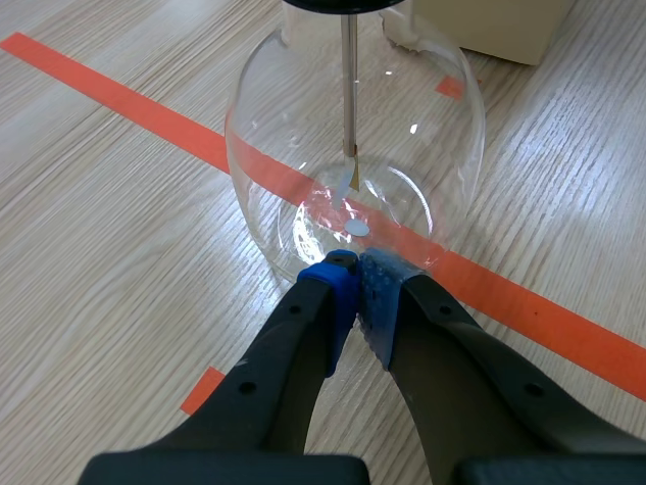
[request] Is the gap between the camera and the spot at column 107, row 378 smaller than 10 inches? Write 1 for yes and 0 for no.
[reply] 1
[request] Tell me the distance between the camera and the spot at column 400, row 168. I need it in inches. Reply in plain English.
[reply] The spot at column 400, row 168 is at a depth of 8.2 inches.
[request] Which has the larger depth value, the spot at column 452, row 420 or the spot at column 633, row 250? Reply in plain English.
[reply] Between the spot at column 452, row 420 and the spot at column 633, row 250, the object deeper in the scene is the spot at column 633, row 250.
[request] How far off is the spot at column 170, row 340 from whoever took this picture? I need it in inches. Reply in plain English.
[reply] In this image, the depth of the spot at column 170, row 340 is roughly 7.0 inches.
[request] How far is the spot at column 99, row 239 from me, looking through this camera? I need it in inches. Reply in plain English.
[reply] The spot at column 99, row 239 is at a depth of 8.3 inches.
